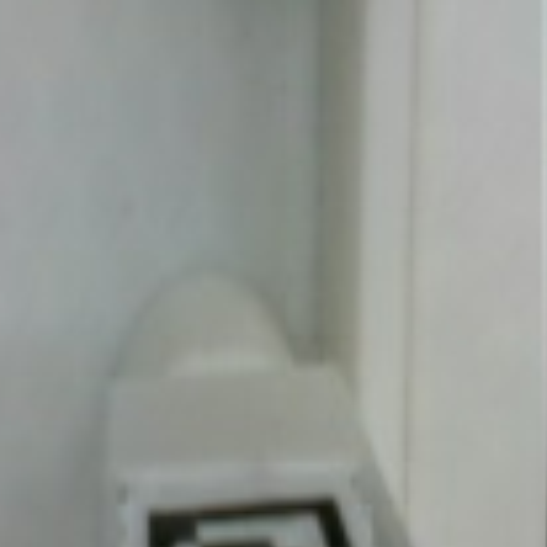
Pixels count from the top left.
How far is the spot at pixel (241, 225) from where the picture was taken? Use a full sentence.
Looking through the camera, the spot at pixel (241, 225) is about 13.8 cm away.
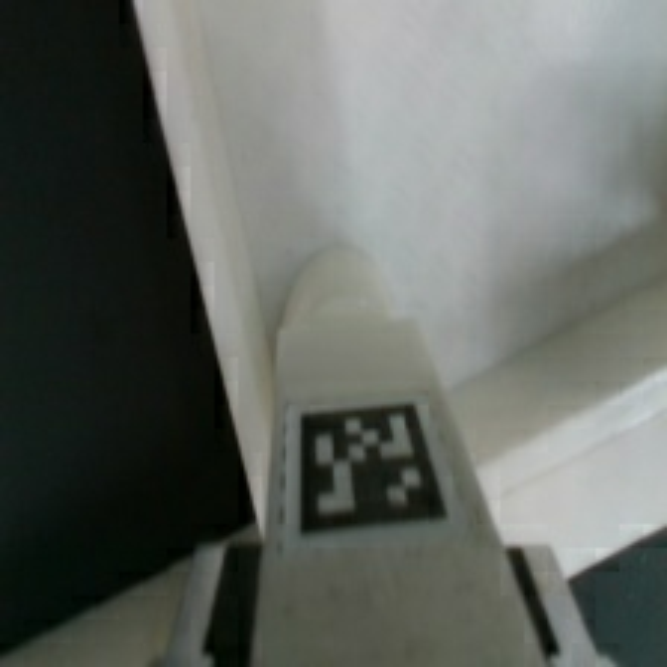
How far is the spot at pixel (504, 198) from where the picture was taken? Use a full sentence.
Looking through the camera, the spot at pixel (504, 198) is about 13.2 cm away.
